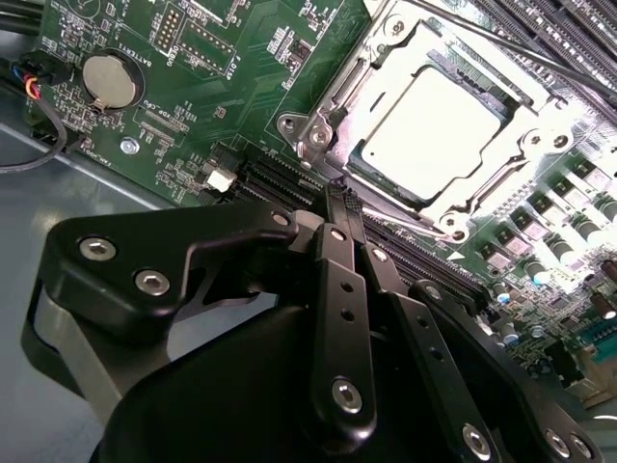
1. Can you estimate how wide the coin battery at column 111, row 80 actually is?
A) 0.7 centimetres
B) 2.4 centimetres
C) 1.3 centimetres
B
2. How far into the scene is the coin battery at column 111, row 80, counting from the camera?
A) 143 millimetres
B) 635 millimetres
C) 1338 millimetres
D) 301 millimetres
A
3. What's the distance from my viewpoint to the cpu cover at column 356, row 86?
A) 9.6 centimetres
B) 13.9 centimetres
B
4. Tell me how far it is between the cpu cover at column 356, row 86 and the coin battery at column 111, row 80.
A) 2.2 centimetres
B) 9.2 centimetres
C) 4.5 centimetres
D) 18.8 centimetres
B
